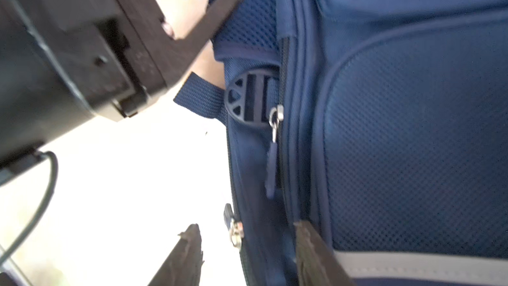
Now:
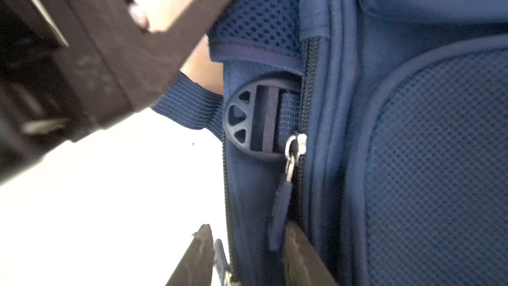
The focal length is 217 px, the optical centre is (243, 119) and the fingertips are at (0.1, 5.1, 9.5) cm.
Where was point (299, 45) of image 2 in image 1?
[277, 43]
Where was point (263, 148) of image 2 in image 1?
[253, 119]
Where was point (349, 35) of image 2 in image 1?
[309, 33]
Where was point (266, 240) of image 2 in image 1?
[264, 190]
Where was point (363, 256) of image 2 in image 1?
[324, 189]
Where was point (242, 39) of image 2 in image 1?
[235, 43]
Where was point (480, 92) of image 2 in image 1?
[401, 65]
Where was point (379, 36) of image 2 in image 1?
[339, 32]
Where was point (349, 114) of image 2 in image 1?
[314, 89]
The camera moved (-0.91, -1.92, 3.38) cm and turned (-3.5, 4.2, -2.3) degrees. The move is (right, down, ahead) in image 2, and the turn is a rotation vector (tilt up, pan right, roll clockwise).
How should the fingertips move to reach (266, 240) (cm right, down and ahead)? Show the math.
Same point in image 1: (264, 190)
Lens distortion: small
With the camera's turn undone = (264, 190) rotated by (3.5, -4.2, 2.3) degrees = (245, 176)
Disparity in y = 176 - 240 = -64 px
Pixels from centre = 176 - 119 = 57 px
Depth = (focal length * move down - pixels from centre * move ahead) / disparity = (217 * (-1.92) - 57 * 3.38) / (-64) = (-416.64 - 192.66) / (-64) = -609.3 / (-64) = 9.5 cm
Right of the camera ~ 1.0 cm
Down from the camera ~ 4.9 cm
From the fingertips = (right, down, depth) - fingertips = (1.0, 4.9, 9.5) - (0.1, 5.1, 9.5) = (0.9, -0.2, 0.0) cm
If I closed now, would that point be between the fingertips? yes
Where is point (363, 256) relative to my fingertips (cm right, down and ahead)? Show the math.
Same point in image 1: (324, 189)
Lens distortion: small
With the camera's turn undone = (324, 189) rotated by (3.5, -4.2, 2.3) degrees = (303, 176)
Disparity in y = 176 - 256 = -80 px
Pixels from centre = 176 - 119 = 57 px
Depth = (focal length * move down - pixels from centre * move ahead) / disparity = (217 * (-1.92) - 57 * 3.38) / (-80) = (-416.64 - 192.66) / (-80) = -609.3 / (-80) = 7.6 cm
Right of the camera ~ 4.2 cm
Down from the camera ~ 4.5 cm
From the fingertips = (right, down, depth) - fingertips = (4.2, 4.5, 7.6) - (0.1, 5.1, 9.5) = (4.1, -0.6, -1.9) cm
If I closed now, would that point be between the fingertips? maybe
